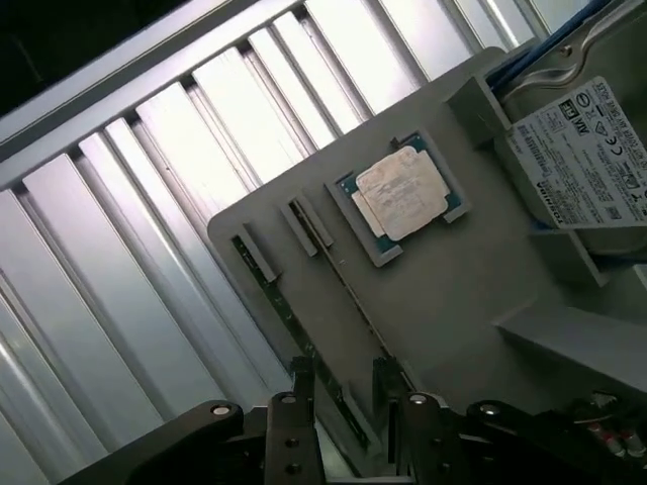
(1) Pick the farther one: point column 64, row 27 or point column 349, row 220. Answer in a sentence.
Solution: Comparing point column 64, row 27 with point column 349, row 220, the object at greater depth is point column 64, row 27.
(2) Please compute the straight-line distance between point column 185, row 275 and the hard drive at column 581, row 152. Round it. Answer in a sentence.
Solution: The straight-line distance between point column 185, row 275 and the hard drive at column 581, row 152 is 21cm.
(3) depth from camera for the grey holder tray at column 455, row 293
Round it. Answer in a sentence.
Solution: The distance between the lens and the grey holder tray at column 455, row 293 is 24cm.
(4) Locate a square silver processor chip and estimate the distance from the camera (centimetres).
Solution: column 406, row 195, 22cm
